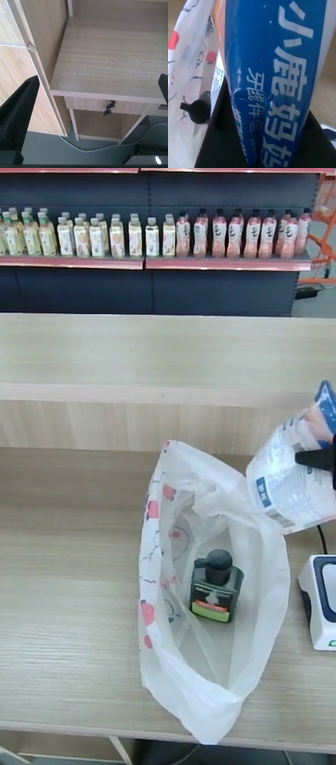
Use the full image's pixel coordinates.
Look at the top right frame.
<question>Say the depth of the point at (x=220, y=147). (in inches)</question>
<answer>Roughly 3.0 in from the viewpoint.</answer>
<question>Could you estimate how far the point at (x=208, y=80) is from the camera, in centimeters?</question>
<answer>Around 38.6 cm.</answer>
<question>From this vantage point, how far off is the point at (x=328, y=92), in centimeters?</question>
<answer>That's 34.2 cm.</answer>
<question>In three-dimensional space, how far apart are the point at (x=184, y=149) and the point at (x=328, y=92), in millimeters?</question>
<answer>The distance is about 260 mm.</answer>
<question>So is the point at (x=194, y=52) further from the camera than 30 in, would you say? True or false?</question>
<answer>false</answer>
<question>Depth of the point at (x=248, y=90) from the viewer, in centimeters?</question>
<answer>Close to 6.2 cm.</answer>
